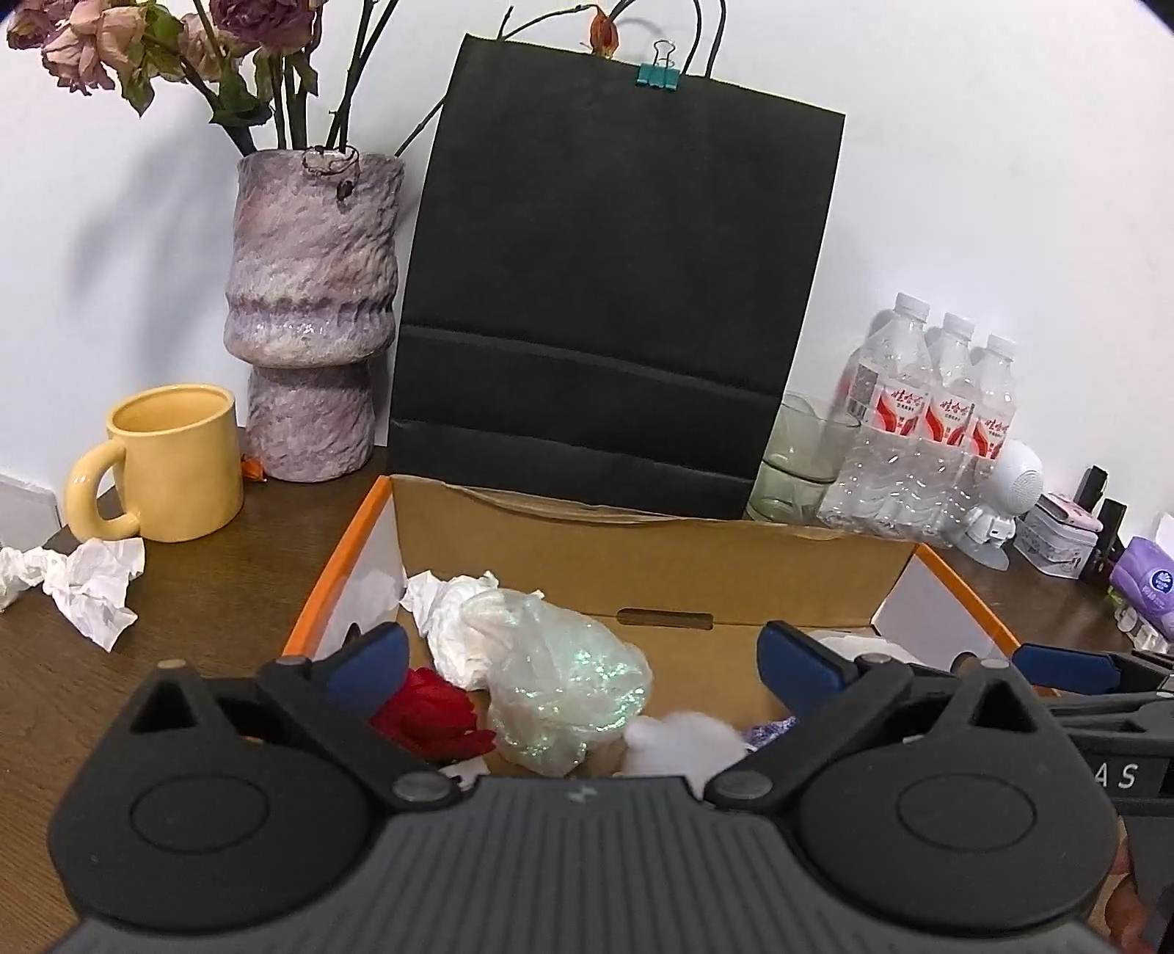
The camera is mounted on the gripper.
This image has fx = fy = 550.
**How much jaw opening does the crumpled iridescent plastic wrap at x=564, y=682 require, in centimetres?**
around 5.8 centimetres

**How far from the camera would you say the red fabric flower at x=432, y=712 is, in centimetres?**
around 16.2 centimetres

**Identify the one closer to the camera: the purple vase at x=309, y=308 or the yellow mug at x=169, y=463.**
the yellow mug

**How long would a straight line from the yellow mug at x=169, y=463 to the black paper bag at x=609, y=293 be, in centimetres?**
around 28.8 centimetres

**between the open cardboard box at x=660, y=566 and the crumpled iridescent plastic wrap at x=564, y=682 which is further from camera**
the open cardboard box

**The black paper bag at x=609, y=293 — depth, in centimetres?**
around 32.2 centimetres

